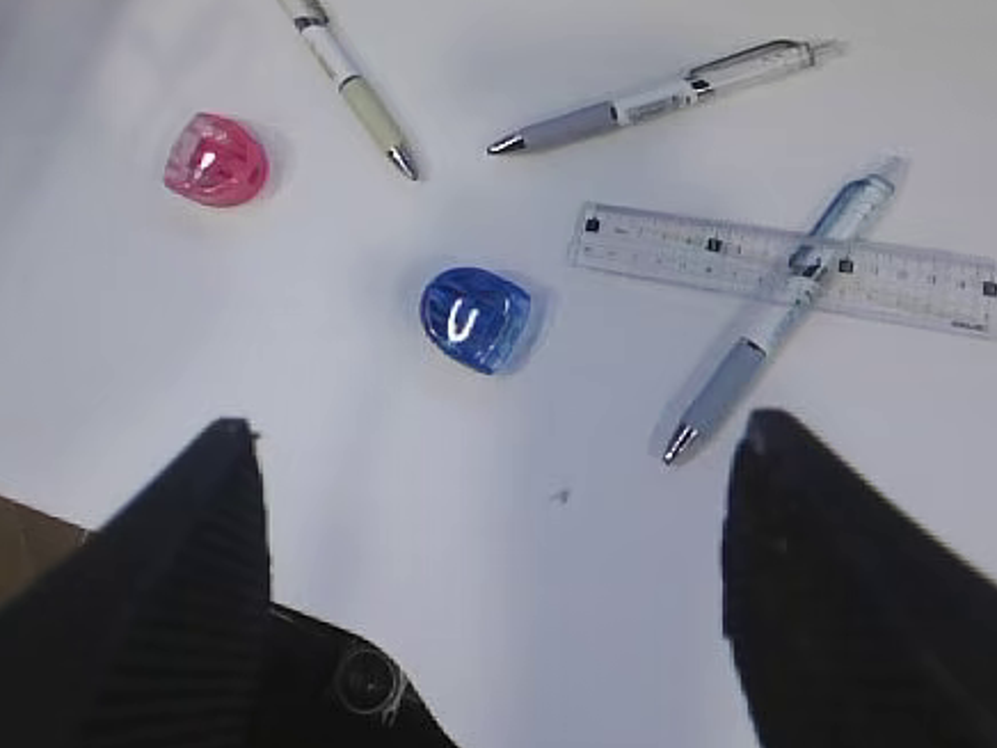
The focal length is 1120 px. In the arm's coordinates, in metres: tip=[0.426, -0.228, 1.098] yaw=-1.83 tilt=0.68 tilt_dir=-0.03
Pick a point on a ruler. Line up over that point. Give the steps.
Ruler: pixel (934, 289)
Spot straight below the gripper: (624, 466)
Error right in the picture ~ 0.116 m
Error up in the picture ~ 0.064 m
Picture right, in the arm's axes = (cos(yaw), sin(yaw)) = (cos(-1.83), sin(-1.83)) = (-0.256, -0.967)
Picture up, in the arm's axes = (-sin(yaw), cos(yaw)) = (0.967, -0.256)
Move = error right * picture right + error up * picture up = 0.116 * (-0.256, -0.967) + 0.064 * (0.967, -0.256) = (0.032, -0.129) m
New position = tip + move = (0.426, -0.228) + (0.032, -0.129) = (0.458, -0.357) m
Distance to move = sqrt(0.032**2 + (-0.129)**2) = 0.133 m
Lined up before moving (within 0.02 m)? 0.133 >= 0.02, so no
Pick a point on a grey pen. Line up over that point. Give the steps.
Grey pen: pixel (771, 60)
Spot straight below the gripper: (624, 466)
Error right in the picture ~ 0.065 m
Error up in the picture ~ 0.161 m
Picture right, in the arm's axes = (cos(yaw), sin(yaw)) = (cos(-1.83), sin(-1.83)) = (-0.256, -0.967)
Picture up, in the arm's axes = (-sin(yaw), cos(yaw)) = (0.967, -0.256)
Move = error right * picture right + error up * picture up = 0.065 * (-0.256, -0.967) + 0.161 * (0.967, -0.256) = (0.139, -0.104) m
New position = tip + move = (0.426, -0.228) + (0.139, -0.104) = (0.565, -0.332) m
Distance to move = sqrt(0.139**2 + (-0.104)**2) = 0.174 m
Lined up before moving (within 0.02 m)? 0.174 >= 0.02, so no
